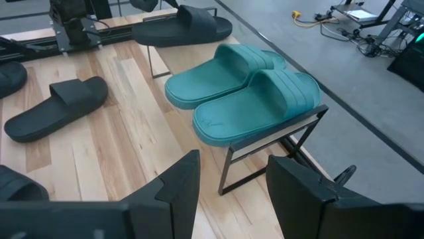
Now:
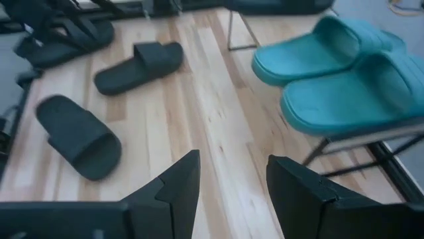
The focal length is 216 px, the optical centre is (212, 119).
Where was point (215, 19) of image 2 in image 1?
[137, 49]
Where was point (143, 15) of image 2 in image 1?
[60, 52]
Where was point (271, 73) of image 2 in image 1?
[181, 99]
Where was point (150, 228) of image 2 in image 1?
on the gripper
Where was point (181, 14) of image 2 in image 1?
[101, 47]
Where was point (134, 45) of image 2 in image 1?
[50, 85]
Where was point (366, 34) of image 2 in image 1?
[251, 57]
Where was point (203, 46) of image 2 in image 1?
[127, 76]
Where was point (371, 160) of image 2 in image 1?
[285, 154]
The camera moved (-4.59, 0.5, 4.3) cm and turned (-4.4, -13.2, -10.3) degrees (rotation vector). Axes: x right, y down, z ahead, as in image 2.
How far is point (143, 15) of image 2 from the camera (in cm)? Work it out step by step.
Same point in image 1: (60, 52)
Lens distortion: small
With the camera's turn undone = (60, 52) rotated by (4.4, 13.2, 10.3) degrees = (136, 22)
Parallax in x = 136 - 143 = -7 px, too small to triangulate
Depth by eye ≈ 70.8 cm
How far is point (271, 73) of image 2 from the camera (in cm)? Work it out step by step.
Same point in image 1: (181, 99)
Lens distortion: small
With the camera's turn undone = (181, 99) rotated by (4.4, 13.2, 10.3) degrees = (236, 81)
Parallax in x = 236 - 271 = -35 px
Pixels from centre = 236 - 212 = 24 px
Depth = (focal length · move right - pixels from centre · move ahead) / parallax = (216 · (-4.59) - 24 · 4.3) / (-35) = (-991.44 - 103.2) / (-35) = -1094.64 / (-35) = 31.3 cm
